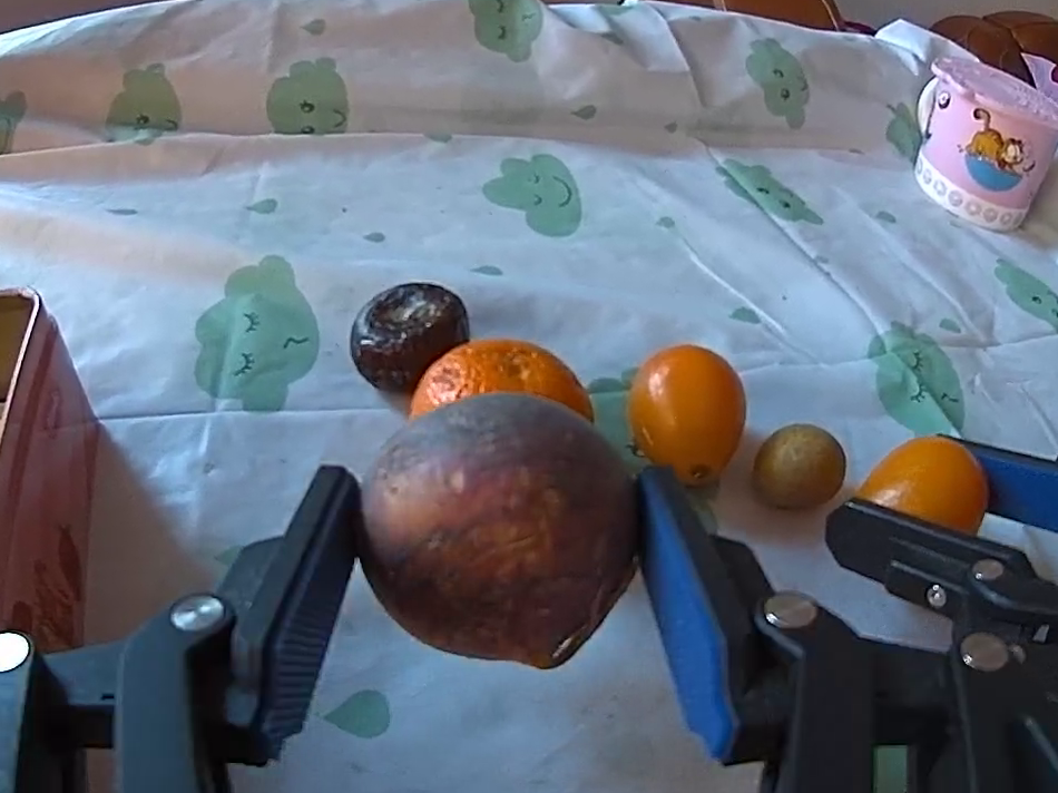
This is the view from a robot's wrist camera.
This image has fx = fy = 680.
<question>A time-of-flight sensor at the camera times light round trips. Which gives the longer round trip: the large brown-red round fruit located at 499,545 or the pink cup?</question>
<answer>The pink cup</answer>
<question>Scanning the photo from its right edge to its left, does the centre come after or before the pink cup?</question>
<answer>After</answer>
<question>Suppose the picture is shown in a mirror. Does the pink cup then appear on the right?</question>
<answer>No</answer>
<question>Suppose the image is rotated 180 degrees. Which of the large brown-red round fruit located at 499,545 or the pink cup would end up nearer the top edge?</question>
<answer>The large brown-red round fruit</answer>
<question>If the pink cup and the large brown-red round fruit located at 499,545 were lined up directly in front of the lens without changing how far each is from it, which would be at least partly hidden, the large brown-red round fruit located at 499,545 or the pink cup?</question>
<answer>The pink cup</answer>
